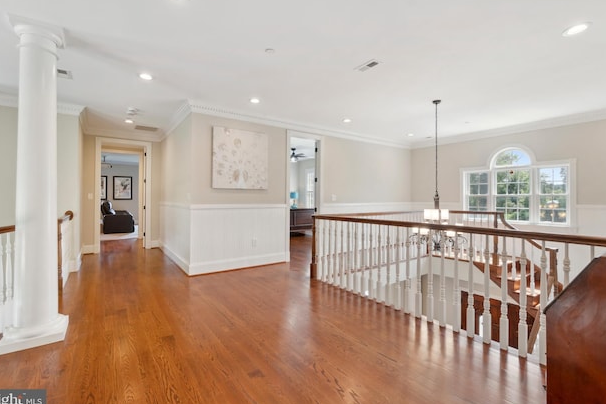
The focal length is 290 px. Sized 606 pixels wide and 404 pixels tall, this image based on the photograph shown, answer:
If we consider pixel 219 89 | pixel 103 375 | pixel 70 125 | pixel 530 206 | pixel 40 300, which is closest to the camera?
pixel 103 375

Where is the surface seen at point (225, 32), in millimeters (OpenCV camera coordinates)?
(-673, -1467, 2460)

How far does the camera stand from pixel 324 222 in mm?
4203

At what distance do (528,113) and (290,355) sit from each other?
5.59 m

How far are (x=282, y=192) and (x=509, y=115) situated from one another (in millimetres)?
4243

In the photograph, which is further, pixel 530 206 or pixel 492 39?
pixel 530 206

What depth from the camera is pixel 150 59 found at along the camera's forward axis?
2.94 metres

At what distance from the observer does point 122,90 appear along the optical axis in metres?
3.78

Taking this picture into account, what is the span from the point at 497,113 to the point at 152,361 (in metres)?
5.97

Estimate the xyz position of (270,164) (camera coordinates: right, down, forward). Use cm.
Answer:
(-58, -67, 512)

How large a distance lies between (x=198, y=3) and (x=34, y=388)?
110 inches

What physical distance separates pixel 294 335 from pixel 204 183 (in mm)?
2836

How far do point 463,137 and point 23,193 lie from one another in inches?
299

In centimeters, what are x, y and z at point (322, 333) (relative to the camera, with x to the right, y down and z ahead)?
(17, 114, 253)

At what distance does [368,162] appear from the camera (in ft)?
22.2

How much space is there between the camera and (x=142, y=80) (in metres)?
3.47

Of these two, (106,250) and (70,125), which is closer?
(70,125)

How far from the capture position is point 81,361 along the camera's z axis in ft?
6.78

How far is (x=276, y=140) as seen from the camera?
5204 mm

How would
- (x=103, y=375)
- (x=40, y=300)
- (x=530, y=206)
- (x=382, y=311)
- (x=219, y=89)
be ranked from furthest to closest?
(x=530, y=206)
(x=219, y=89)
(x=382, y=311)
(x=40, y=300)
(x=103, y=375)

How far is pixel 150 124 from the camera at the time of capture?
560 centimetres

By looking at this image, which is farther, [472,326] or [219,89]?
[219,89]

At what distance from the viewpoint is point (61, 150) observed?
14.5 ft
